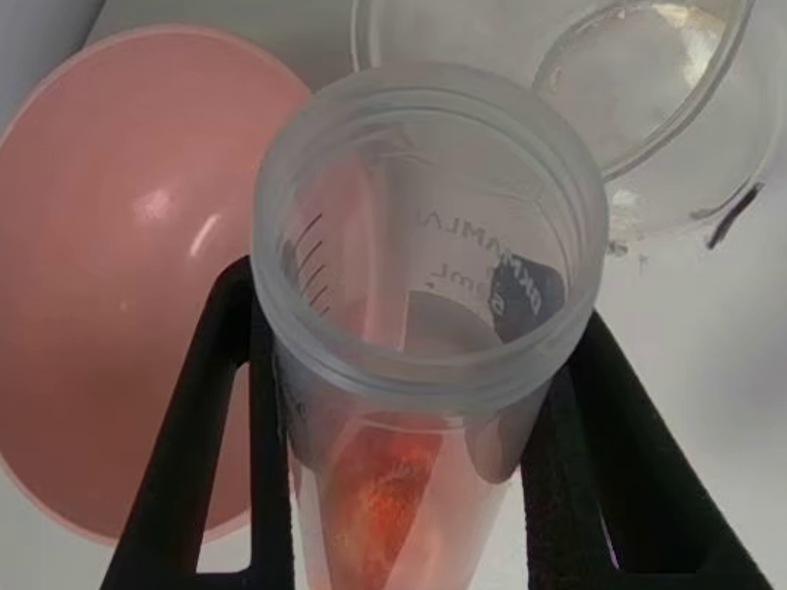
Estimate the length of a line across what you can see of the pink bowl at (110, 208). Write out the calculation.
Real size ≈ 14.5 cm
Edge pixels: (3, 462), (197, 26)
Apparent size = √((197 - 3)² + (462 - 26)²) = 477 px
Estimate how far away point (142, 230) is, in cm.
33.6
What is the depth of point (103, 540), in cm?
27.0
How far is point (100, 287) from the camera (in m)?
0.336
